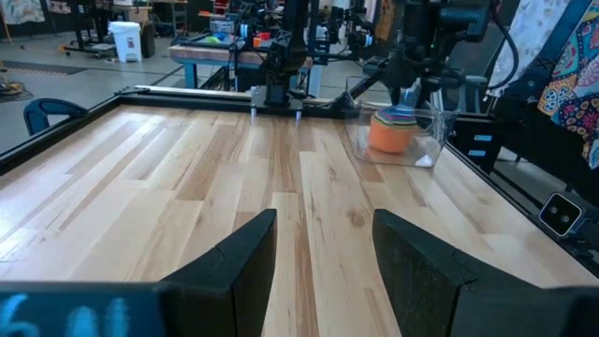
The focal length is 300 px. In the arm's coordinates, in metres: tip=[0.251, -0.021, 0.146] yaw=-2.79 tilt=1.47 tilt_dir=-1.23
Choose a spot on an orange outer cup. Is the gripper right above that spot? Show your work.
Orange outer cup: pixel (387, 139)
Spot straight below the gripper: below the picture
Error right in the picture ≈ 0.146 m
Error up in the picture ≈ 0.402 m
Picture right, in the arm's axes = (cos(yaw), sin(yaw)) = (cos(-2.79), sin(-2.79)) = (-0.939, -0.344)
Picture up, in the arm's axes = (-sin(yaw), cos(yaw)) = (0.344, -0.939)
Move = error right · picture right + error up · picture up = 0.146 · (-0.939, -0.344) + 0.402 · (0.344, -0.939) = (0.001, -0.428) m
Goal = tip + move = (0.251, -0.021) + (0.001, -0.428) = (0.252, -0.449) m
Length of the move = √(0.001² + (-0.428)²) = 0.428 m
Lined up (within 0.02 m)? 0.428 ≥ 0.02, so no
